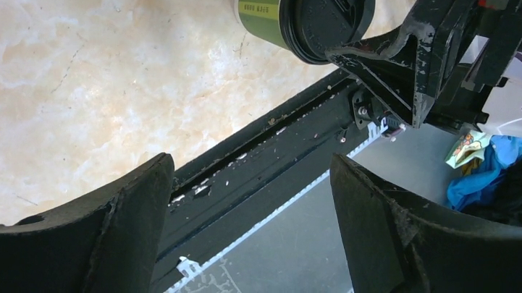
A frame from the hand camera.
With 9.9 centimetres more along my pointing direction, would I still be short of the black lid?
yes
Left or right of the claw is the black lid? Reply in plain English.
In this image, the black lid sits on the gripper's right.
